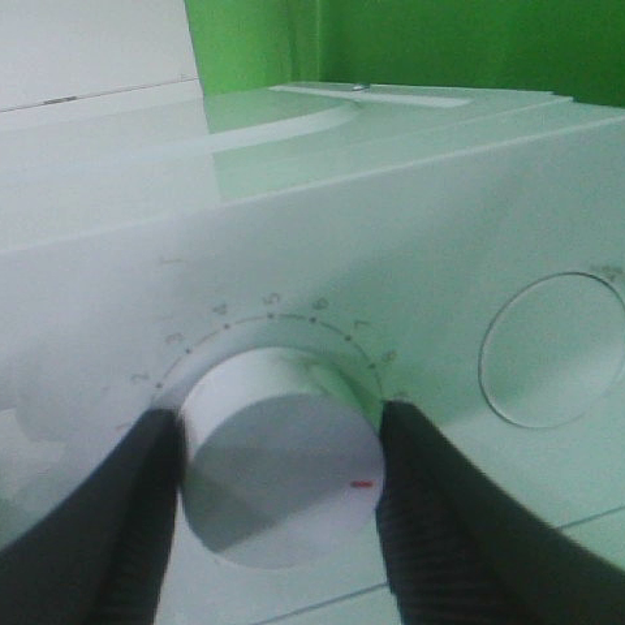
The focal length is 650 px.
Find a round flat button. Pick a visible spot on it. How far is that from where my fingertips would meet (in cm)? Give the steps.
Where the fingertips would meet: at (268, 458), depth: about 12.0 cm
Round flat button: at (554, 350), depth: about 13.1 cm
Forward = object depth - fingertip depth = 13.1 - 12.0 = 1.1 cm
Right of the fingertips: about 5.7 cm
Down from the fingertips: about -1.9 cm
Distance = sqrt(forward^2 + right^2 + down^2) = sqrt(1.1^2 + 5.7^2 + (-1.9)^2) = 6.1 cm
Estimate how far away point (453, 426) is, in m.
0.132
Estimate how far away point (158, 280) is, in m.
0.108
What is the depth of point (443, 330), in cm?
12.5
